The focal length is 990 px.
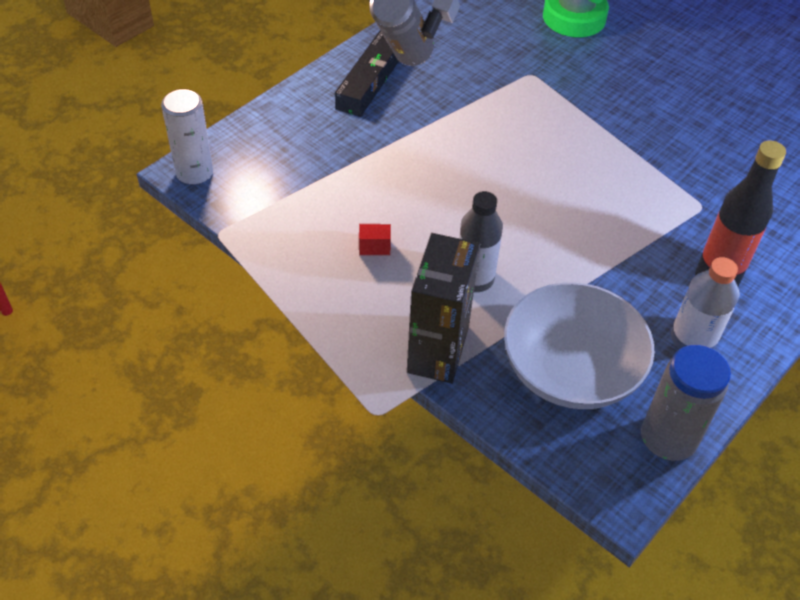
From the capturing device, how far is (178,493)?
2.082 m

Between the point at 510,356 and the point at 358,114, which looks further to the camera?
the point at 358,114

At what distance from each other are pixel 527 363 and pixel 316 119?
534mm

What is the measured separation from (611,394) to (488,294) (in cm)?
21.4

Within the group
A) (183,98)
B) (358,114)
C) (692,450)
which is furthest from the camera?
(358,114)

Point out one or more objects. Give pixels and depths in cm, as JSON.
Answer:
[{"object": "can", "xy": [402, 29], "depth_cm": 117.1}, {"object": "bottle", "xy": [744, 213], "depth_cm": 119.5}]

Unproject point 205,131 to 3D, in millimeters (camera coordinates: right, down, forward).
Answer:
(-267, -231, 1353)

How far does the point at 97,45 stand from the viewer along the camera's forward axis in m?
3.008

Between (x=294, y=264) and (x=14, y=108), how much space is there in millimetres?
1852

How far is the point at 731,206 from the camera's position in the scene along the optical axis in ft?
3.952

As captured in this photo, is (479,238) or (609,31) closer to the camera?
(479,238)

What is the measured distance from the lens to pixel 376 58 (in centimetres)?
153.8

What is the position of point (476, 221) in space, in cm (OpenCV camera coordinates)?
(9.4, -9.6, 120.8)

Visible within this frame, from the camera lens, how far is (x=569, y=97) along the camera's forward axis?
5.075 ft

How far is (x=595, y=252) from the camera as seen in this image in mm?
1346

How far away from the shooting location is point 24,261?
2467mm

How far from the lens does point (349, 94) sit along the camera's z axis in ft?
4.865

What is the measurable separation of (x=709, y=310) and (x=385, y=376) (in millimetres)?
396
